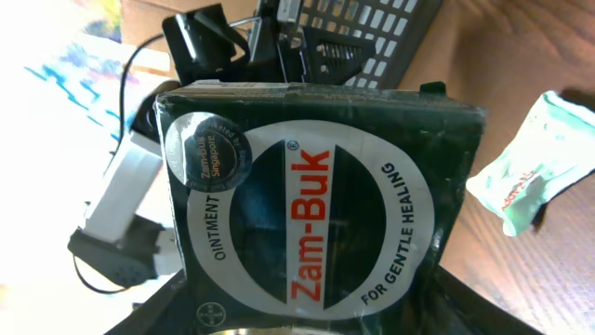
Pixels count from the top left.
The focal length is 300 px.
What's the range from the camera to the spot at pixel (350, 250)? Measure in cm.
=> Approx. 7.0 cm
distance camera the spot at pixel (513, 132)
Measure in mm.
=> Approx. 316 mm
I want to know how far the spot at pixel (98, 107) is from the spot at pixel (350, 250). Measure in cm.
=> Approx. 111.4 cm
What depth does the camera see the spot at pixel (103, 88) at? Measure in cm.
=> Approx. 92.7 cm
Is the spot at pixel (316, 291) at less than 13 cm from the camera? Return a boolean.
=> True
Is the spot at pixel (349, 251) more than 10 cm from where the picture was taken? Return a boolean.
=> False
